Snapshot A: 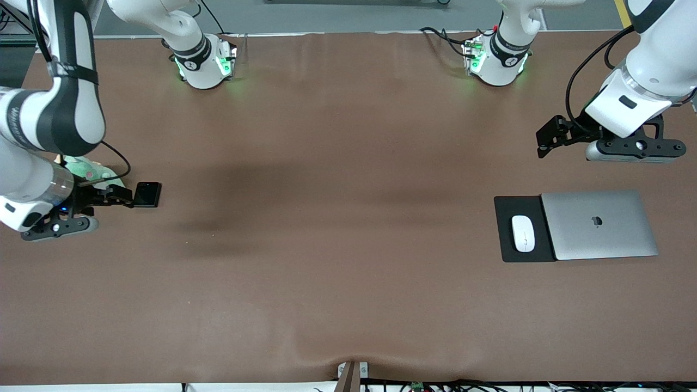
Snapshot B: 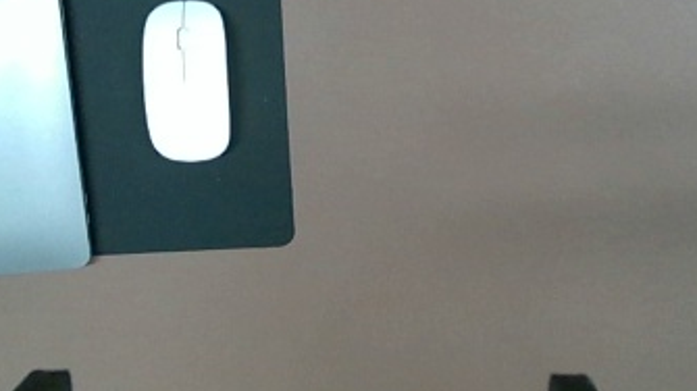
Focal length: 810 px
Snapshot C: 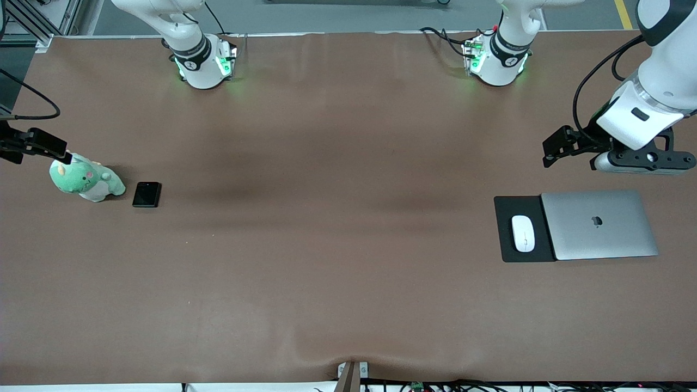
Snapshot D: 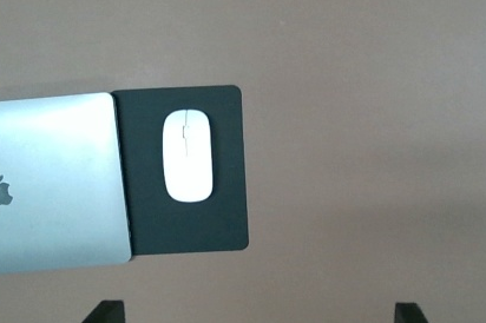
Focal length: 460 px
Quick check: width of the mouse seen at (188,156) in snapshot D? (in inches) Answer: 2.3 inches.
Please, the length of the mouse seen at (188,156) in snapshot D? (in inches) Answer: 4.5 inches.
